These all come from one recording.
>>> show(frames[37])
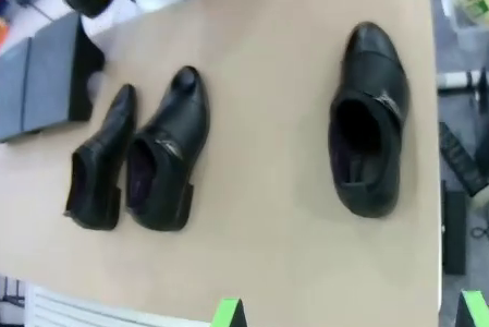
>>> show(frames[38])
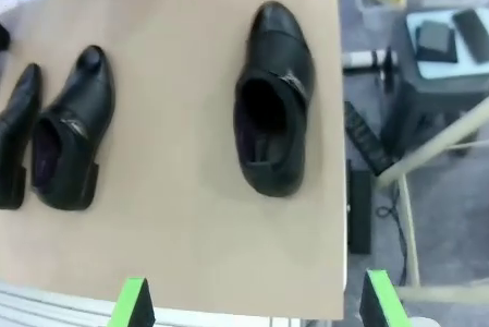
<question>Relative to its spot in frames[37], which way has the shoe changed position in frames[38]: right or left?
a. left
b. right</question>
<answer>a</answer>
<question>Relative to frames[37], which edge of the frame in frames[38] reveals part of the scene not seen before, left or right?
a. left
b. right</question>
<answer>b</answer>
